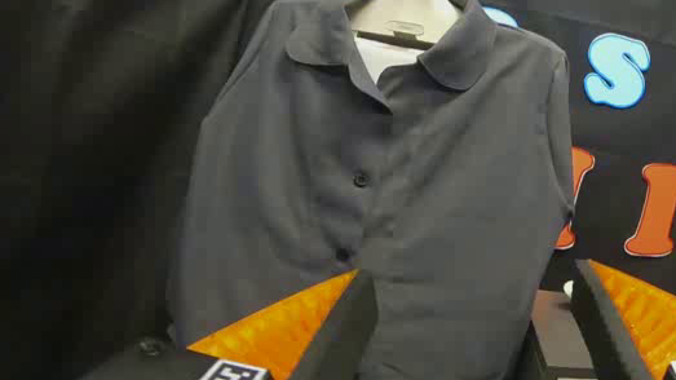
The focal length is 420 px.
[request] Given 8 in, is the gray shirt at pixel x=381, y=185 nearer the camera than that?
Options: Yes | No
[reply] No
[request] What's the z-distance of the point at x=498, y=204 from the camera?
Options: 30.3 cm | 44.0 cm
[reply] 44.0 cm
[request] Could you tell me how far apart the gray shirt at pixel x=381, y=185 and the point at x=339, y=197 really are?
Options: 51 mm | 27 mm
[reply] 51 mm
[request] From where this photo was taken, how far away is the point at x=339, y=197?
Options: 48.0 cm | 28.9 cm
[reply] 48.0 cm
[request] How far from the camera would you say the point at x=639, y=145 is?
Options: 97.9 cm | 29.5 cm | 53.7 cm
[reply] 97.9 cm
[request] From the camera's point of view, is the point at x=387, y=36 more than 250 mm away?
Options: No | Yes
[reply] Yes
